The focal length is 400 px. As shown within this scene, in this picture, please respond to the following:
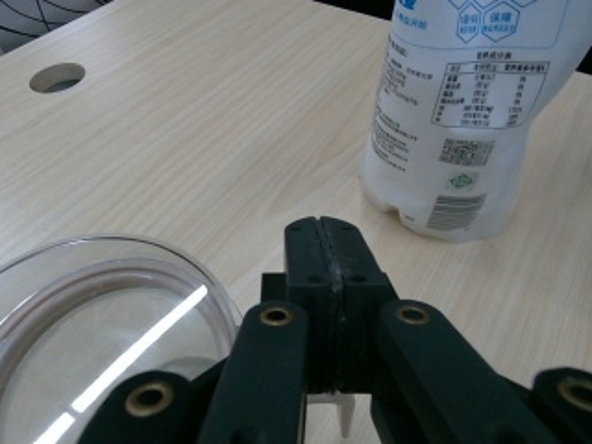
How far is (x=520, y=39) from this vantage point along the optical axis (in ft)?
0.479

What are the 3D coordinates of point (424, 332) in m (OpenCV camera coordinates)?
(0.022, 0.019, 0.069)

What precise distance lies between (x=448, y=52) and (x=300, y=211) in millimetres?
133

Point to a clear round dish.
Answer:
(52, 341)

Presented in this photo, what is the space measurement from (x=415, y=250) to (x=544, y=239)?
79 millimetres

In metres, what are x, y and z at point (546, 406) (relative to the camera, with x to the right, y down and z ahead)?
(0.035, 0.026, 0.057)

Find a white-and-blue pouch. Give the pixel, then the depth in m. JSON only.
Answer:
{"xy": [467, 111], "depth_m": 0.166}

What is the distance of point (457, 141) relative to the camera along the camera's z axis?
0.575 feet

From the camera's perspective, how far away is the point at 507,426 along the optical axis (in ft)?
0.162

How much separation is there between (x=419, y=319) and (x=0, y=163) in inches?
12.92

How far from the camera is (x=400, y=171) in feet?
0.673

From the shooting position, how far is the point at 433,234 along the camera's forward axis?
0.236m

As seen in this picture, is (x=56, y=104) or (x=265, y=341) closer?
(x=265, y=341)

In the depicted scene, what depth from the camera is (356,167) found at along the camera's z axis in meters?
0.281

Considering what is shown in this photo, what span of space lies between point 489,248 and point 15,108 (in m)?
0.378

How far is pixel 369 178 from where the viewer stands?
235 mm

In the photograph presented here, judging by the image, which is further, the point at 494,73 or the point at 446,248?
the point at 446,248

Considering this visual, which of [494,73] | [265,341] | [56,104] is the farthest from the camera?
[56,104]

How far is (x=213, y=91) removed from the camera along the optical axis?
1.116ft
